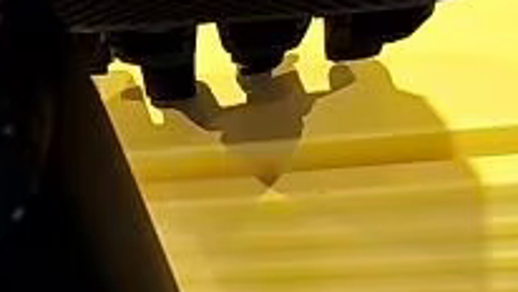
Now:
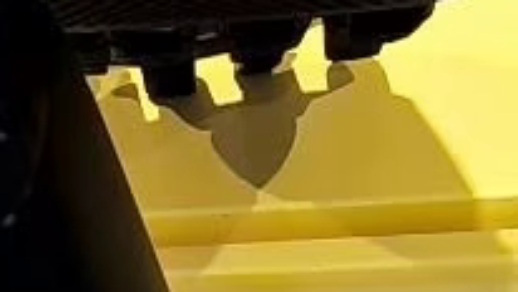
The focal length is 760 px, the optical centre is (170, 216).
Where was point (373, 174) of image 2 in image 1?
[383, 111]
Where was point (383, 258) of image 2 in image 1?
[391, 184]
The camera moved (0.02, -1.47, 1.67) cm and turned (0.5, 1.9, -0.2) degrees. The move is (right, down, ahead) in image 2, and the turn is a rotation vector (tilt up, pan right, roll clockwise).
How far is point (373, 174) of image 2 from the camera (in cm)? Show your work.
In image 1: (383, 111)
Lens distortion: small
With the camera's turn undone = (383, 111) rotated by (-0.5, -1.9, 0.2) degrees = (356, 119)
Shift in y = 119 − 174 = -55 px
Pixels from centre = 119 − 216 = -97 px
Depth = (focal length × move down − pixels from centre × move ahead) ÷ shift = (760 × (-1.47) − (-97) × 1.67) ÷ (-55) = (-1117.2 − (-161.99)) ÷ (-55) = -955.21 ÷ (-55) = 17.4 cm
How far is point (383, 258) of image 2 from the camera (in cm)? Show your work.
In image 1: (391, 184)
Lens distortion: small
With the camera's turn undone = (391, 184) rotated by (-0.5, -1.9, 0.2) degrees = (364, 192)
Shift in y = 192 − 258 = -66 px
Pixels from centre = 192 − 216 = -24 px
Depth = (focal length × move down − pixels from centre × move ahead) ÷ shift = (760 × (-1.47) − (-24) × 1.67) ÷ (-66) = (-1117.2 − (-40.08)) ÷ (-66) = -1077.12 ÷ (-66) = 16.3 cm
